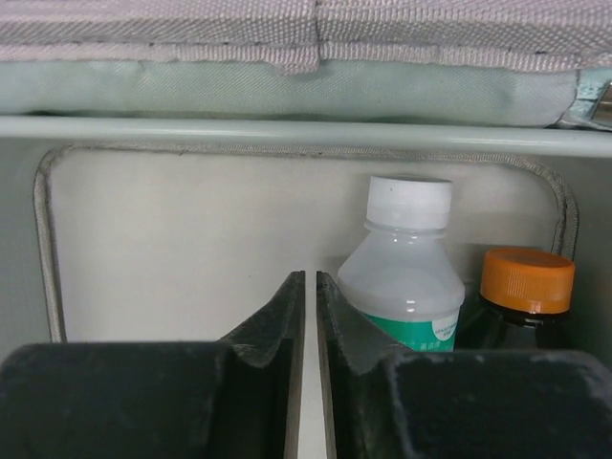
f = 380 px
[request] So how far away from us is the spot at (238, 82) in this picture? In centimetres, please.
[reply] roughly 8.1cm
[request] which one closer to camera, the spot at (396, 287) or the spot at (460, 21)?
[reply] the spot at (460, 21)
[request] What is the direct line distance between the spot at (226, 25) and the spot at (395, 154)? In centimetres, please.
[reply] roughly 9.5cm
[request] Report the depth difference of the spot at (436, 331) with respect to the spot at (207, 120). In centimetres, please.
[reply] roughly 3.5cm
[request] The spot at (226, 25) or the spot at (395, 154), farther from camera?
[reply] the spot at (395, 154)
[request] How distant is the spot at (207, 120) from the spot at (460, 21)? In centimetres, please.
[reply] roughly 5.8cm
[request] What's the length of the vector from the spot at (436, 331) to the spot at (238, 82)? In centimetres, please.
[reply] roughly 9.7cm
